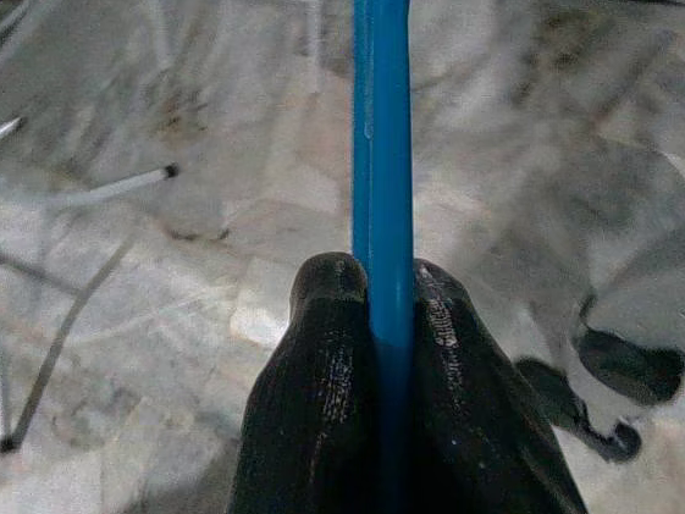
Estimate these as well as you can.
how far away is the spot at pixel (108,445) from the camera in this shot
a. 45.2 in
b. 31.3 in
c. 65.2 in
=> b
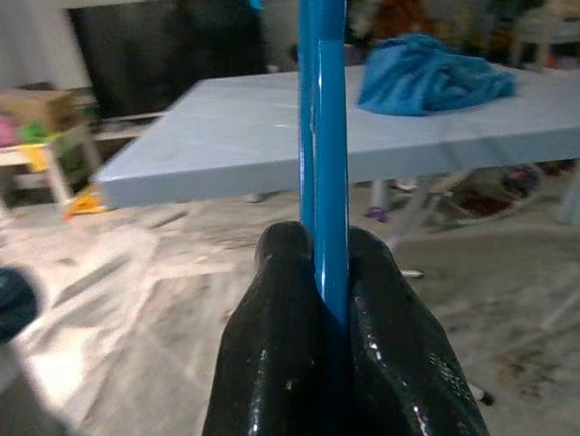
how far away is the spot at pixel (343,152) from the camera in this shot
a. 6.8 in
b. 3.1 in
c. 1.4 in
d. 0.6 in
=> b
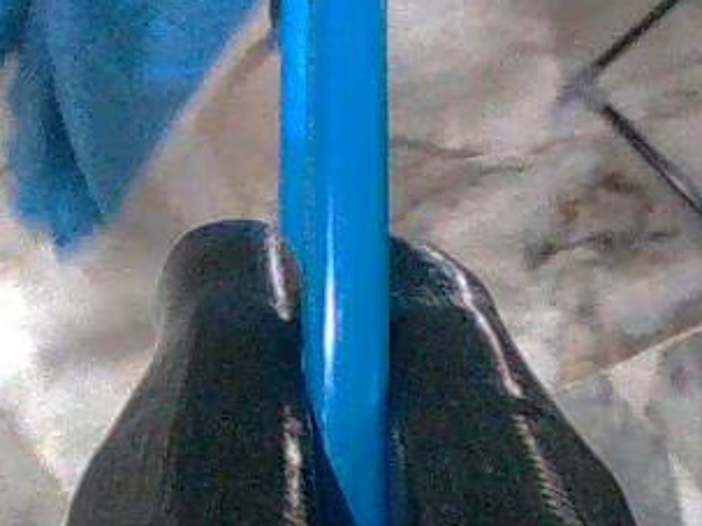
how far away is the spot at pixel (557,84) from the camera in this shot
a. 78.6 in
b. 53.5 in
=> b
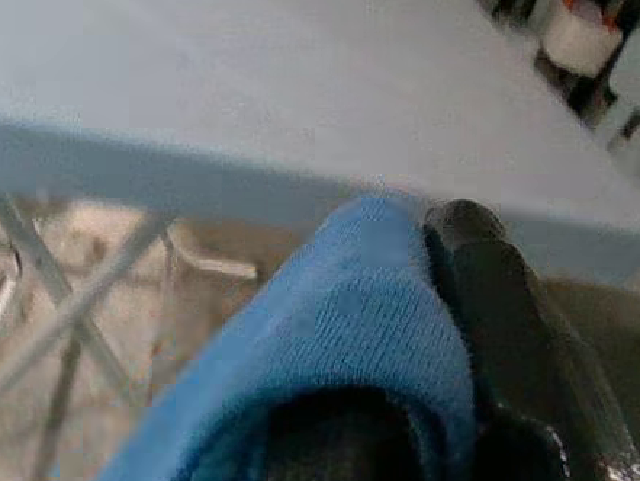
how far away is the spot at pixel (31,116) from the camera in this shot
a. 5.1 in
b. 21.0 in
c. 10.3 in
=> c
